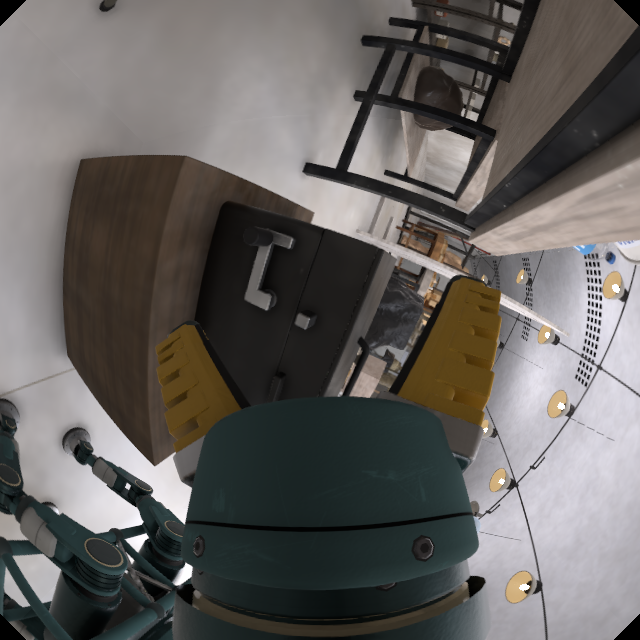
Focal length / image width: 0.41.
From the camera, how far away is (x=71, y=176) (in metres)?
0.27

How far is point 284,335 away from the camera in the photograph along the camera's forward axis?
250 mm

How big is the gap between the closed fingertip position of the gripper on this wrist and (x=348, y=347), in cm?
14.1

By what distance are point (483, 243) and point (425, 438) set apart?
98.5 centimetres

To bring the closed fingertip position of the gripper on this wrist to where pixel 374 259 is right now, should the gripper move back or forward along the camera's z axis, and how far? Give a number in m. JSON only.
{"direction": "forward", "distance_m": 0.090}

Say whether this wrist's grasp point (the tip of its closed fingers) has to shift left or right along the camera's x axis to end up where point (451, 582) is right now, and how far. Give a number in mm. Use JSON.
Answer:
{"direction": "right", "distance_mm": 20}

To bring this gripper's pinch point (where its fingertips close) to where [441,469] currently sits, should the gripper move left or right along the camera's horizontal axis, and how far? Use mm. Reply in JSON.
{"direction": "right", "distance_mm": 20}

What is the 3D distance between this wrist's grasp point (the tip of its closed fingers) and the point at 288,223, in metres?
0.14

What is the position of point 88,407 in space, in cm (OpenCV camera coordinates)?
(-62.1, 23.5, 47.9)

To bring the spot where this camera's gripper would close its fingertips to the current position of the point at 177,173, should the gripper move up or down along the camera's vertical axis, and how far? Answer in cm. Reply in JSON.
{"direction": "up", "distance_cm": 13.3}

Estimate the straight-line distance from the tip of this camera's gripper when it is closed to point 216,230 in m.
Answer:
0.20

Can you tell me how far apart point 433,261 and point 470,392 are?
218.7 cm

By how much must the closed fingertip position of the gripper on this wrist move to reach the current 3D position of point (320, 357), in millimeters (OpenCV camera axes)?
(-1, 33, 123)

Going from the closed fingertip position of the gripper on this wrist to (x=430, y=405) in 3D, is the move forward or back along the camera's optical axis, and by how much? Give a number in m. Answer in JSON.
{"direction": "back", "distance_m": 0.061}

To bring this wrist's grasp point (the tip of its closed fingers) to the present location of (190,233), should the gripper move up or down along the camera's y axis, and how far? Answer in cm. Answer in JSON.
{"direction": "up", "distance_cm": 8.9}

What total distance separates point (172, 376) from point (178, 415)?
0.87 inches

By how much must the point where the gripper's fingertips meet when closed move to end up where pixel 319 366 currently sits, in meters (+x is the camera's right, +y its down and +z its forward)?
(-0.002, 0.042, 0.125)

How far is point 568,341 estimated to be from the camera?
5141 mm

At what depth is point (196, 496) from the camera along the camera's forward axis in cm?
3.9

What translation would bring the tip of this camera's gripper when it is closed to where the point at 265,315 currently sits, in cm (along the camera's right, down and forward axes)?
(-5.5, -0.6, 13.5)
